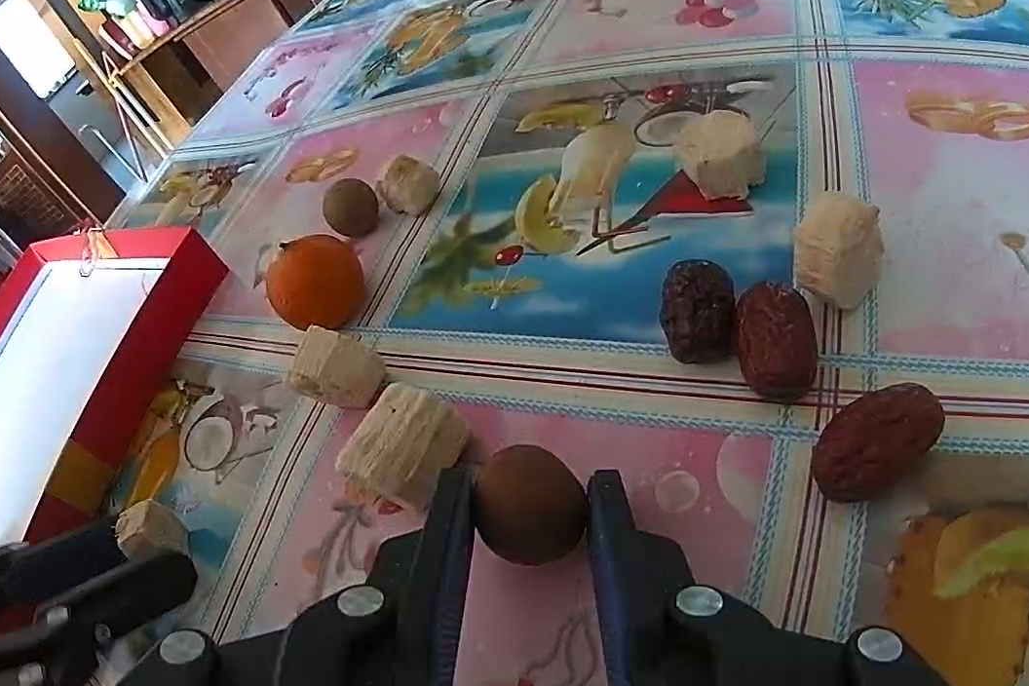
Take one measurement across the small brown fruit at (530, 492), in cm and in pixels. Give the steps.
Physical span ≈ 2.5 cm
Edge pixels: (530, 444), (530, 566)
Span in the image = 566 − 444 = 122 px
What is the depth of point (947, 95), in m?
0.159
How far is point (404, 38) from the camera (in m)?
0.361
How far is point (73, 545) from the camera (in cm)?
15.7
